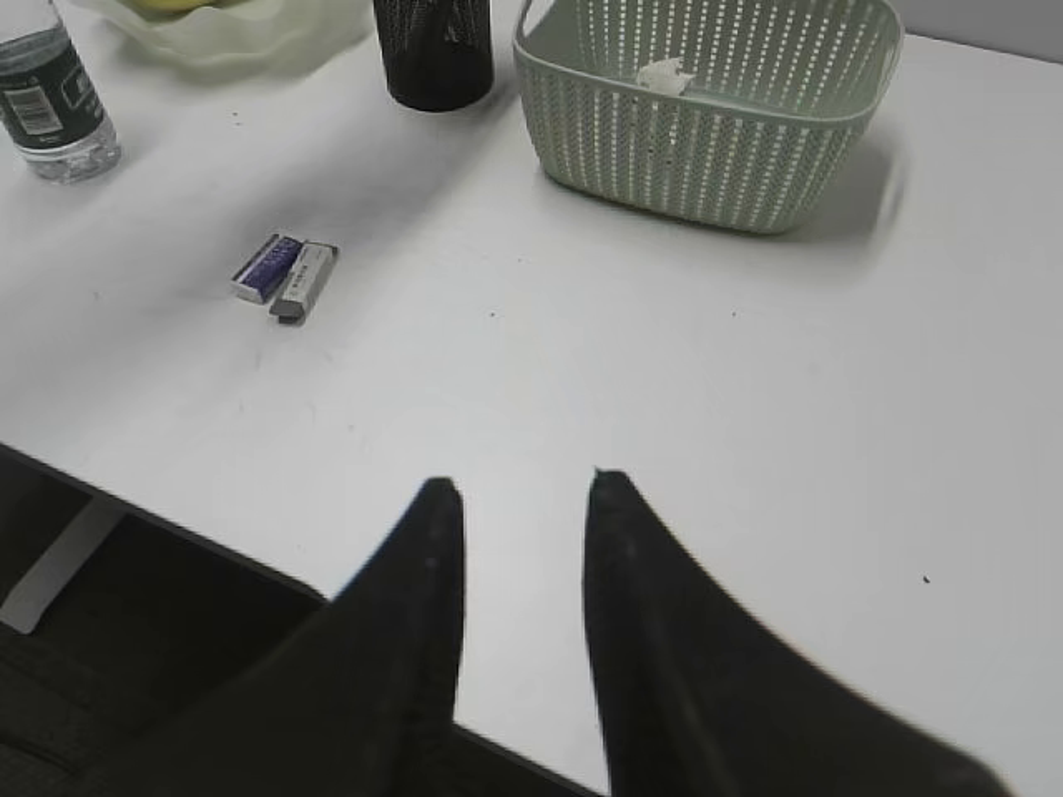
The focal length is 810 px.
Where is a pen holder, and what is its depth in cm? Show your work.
Pixel: (435, 52)
Opposite edges: (382, 56), (492, 56)
Size in the image = 492 - 382 = 110 px
Actual size ~ 7.5 cm
Depth = focal length * actual size / size in the image = 810 * 7.5 / 110 = 55.2 cm
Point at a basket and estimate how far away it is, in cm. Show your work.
Pixel: (705, 140)
Opposite edges: (525, 117), (871, 117)
Size in the image = 871 - 525 = 346 px
Actual size ~ 18.8 cm
Depth = focal length * actual size / size in the image = 810 * 18.8 / 346 = 44.0 cm
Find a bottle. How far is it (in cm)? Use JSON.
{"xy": [52, 90], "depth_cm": 47.8}
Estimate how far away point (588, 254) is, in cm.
47.5
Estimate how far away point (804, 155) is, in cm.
42.1
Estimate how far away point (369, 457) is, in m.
0.392
